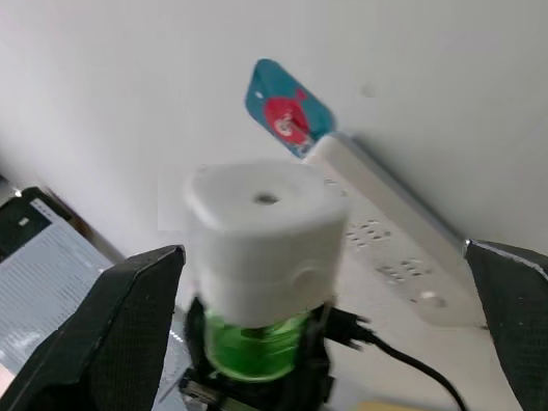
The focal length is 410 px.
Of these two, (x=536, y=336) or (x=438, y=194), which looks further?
(x=438, y=194)

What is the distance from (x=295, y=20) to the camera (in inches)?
9.52

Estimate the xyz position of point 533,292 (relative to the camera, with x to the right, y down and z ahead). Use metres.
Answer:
(0.049, 0.016, 0.073)

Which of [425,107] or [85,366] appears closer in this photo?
[85,366]

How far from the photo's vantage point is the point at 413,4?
0.192m

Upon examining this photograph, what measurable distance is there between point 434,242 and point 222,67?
0.203 metres

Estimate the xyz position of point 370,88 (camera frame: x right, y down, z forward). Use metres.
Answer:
(0.058, -0.070, 0.242)

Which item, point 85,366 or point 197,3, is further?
point 197,3

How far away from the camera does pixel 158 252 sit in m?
0.095

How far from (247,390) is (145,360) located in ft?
0.466

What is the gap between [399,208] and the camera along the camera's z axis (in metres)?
0.266

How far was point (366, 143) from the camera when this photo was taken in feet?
0.896

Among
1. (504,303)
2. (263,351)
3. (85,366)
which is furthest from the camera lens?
(263,351)

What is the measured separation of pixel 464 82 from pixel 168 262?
181mm

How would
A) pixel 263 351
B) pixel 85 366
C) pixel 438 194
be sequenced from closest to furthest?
pixel 85 366, pixel 263 351, pixel 438 194

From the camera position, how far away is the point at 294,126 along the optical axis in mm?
307

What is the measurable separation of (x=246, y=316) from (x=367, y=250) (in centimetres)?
19.4

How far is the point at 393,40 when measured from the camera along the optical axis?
8.28 inches

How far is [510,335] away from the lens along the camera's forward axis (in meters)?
0.082

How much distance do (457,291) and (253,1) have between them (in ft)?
0.763

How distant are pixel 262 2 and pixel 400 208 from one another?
15.7 centimetres

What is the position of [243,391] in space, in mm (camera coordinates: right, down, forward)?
(-15, 95, 205)

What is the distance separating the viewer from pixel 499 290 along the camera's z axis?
8.6 centimetres
